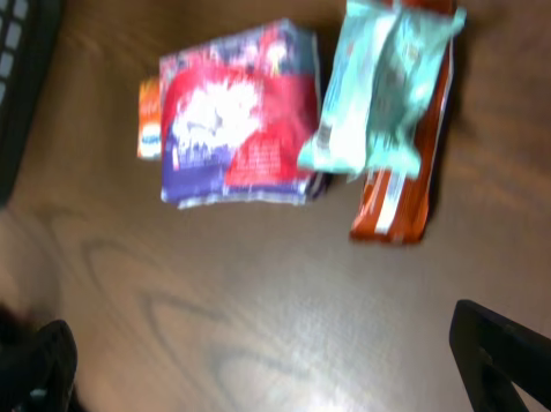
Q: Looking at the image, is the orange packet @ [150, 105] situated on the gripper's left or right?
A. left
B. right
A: A. left
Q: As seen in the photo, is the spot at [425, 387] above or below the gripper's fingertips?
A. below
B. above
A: A. below
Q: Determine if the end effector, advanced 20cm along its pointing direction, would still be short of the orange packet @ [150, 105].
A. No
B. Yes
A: B. Yes
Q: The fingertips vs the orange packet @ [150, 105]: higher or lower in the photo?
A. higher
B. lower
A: B. lower
